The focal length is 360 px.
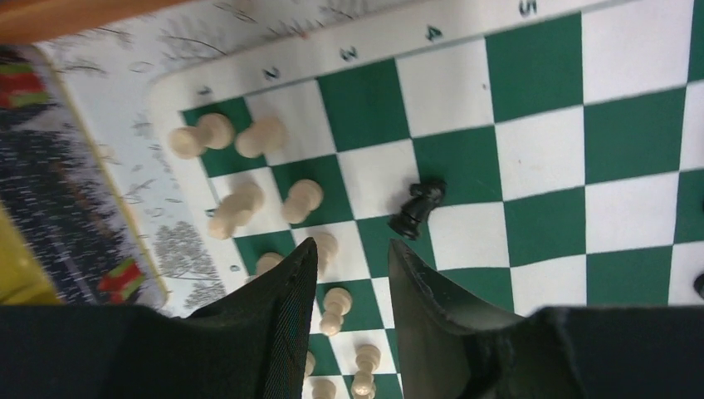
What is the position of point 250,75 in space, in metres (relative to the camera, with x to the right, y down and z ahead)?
(-0.050, -0.060, 0.169)

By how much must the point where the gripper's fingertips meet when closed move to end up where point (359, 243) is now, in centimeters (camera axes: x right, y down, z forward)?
(0.3, 0.3, 4.6)

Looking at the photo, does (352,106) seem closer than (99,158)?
Yes

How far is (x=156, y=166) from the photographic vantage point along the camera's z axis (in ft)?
0.65

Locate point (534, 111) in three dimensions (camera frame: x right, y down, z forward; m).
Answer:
(0.077, -0.040, 0.154)

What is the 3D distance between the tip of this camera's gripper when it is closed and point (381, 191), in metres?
0.04

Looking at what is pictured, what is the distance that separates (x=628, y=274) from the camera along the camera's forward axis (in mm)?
177

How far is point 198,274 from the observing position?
22.5cm

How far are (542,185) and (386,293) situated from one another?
10.0cm

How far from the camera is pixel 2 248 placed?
6.23 inches

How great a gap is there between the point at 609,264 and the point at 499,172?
0.245 ft

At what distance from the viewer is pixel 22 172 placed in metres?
0.16

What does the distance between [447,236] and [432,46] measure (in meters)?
0.09

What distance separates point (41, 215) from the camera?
0.551 ft

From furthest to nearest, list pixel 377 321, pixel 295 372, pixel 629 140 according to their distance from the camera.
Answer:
pixel 377 321, pixel 629 140, pixel 295 372

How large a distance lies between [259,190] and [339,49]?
83 millimetres

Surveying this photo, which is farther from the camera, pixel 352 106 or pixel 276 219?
pixel 276 219

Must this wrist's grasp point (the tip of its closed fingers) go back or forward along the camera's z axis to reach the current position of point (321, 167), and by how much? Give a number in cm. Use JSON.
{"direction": "forward", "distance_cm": 3.2}

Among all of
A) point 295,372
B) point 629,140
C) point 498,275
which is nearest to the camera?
point 295,372

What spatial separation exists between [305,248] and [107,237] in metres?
0.14

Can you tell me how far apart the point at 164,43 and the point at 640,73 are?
0.21 metres

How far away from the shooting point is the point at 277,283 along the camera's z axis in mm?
94

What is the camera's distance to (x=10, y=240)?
0.524 ft

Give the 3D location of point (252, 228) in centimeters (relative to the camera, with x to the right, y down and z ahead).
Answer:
(-5.8, 1.4, 20.3)

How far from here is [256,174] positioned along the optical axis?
18.9 cm

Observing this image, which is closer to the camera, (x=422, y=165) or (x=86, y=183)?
(x=422, y=165)

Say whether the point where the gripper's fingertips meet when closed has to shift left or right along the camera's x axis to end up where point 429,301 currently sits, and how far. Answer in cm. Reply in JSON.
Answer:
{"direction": "right", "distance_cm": 1.8}
